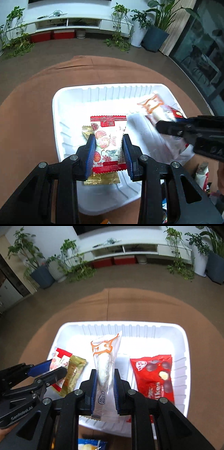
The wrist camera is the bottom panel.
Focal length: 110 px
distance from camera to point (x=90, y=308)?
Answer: 274 millimetres.
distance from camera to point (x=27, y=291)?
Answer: 1830 millimetres.
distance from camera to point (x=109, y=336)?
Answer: 138 millimetres.
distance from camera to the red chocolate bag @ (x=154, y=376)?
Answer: 124 millimetres.
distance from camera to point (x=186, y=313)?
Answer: 204 millimetres.
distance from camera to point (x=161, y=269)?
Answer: 1155 millimetres.
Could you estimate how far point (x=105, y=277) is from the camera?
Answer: 1276 millimetres.
